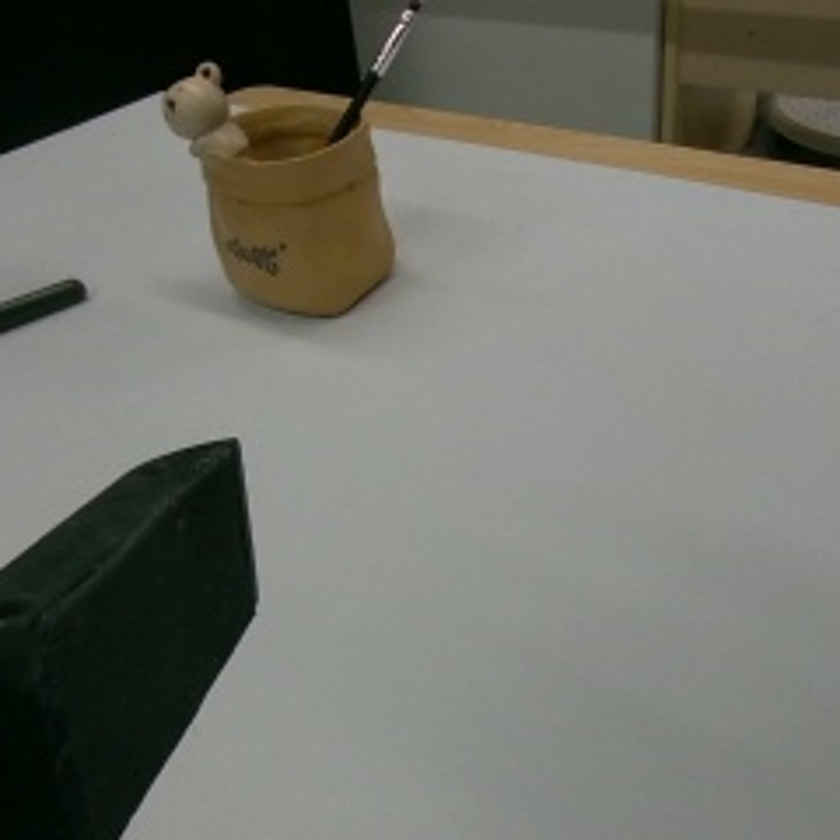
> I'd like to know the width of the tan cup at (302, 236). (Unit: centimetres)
about 7.9 cm
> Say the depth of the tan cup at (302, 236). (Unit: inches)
about 13.1 in
